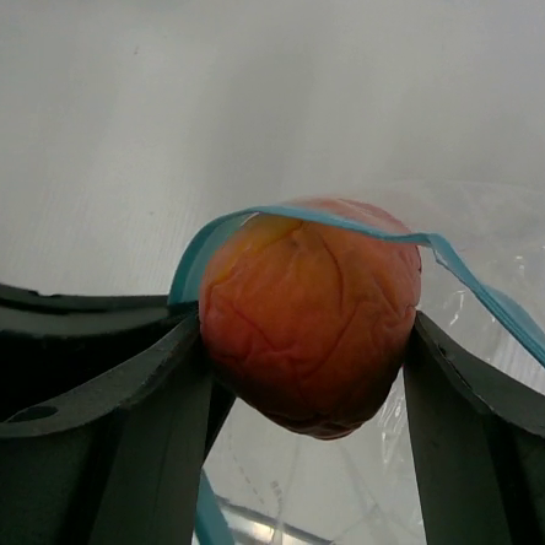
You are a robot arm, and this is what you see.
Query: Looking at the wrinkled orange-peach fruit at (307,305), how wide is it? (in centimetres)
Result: Roughly 5.1 cm.
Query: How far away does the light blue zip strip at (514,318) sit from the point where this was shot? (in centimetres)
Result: The camera is 29.3 cm from the light blue zip strip at (514,318).
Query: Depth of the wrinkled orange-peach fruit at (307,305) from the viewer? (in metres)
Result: It's about 0.110 m away.
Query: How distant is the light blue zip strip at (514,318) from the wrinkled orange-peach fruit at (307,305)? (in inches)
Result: Somewhere around 8.7 in.
